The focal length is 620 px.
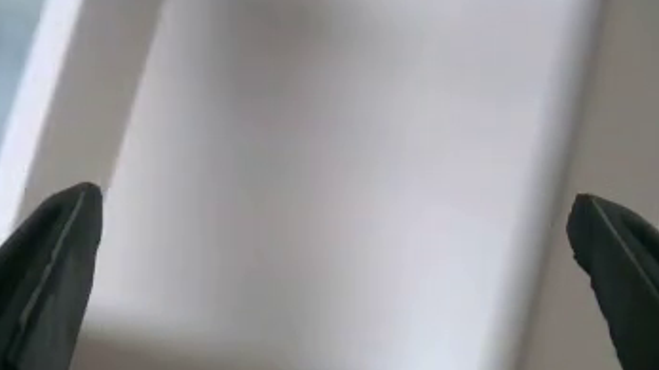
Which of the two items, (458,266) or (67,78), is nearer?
(67,78)

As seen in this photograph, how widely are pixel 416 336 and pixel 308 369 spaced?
0.081m

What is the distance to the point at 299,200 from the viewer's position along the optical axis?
45.2 centimetres

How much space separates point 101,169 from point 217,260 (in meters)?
0.102

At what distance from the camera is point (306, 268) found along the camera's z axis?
1.461 ft

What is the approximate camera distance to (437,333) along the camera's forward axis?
446 mm

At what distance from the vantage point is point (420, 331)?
1.463 feet

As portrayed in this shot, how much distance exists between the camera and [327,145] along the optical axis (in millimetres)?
459

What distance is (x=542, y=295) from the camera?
43.6 centimetres

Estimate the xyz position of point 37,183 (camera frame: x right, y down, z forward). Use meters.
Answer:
(-0.151, -0.001, 0.312)

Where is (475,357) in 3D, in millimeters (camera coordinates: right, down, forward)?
(104, 125, 445)

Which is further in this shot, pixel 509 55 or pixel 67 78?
pixel 509 55

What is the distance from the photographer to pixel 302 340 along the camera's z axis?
1.442 feet

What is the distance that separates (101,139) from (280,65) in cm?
14.0

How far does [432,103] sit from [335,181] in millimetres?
91

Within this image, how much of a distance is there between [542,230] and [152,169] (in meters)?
0.286

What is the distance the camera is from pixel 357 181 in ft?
1.501

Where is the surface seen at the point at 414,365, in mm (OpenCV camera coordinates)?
(61, 130, 443)

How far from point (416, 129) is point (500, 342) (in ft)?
0.542

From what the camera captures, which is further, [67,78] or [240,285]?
[240,285]

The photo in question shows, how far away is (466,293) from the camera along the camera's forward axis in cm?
45.1
